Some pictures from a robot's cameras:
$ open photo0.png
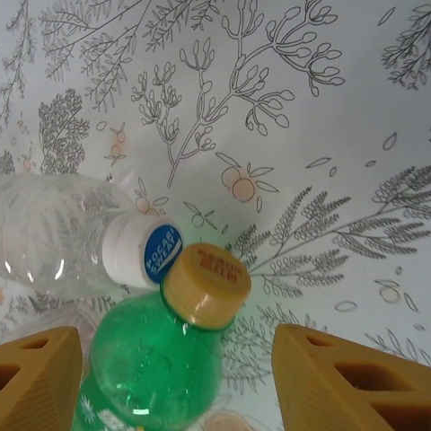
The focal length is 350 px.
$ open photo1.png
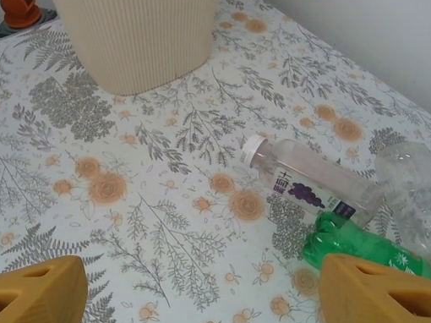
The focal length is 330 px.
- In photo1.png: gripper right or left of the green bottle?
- left
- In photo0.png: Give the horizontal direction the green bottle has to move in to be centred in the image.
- right
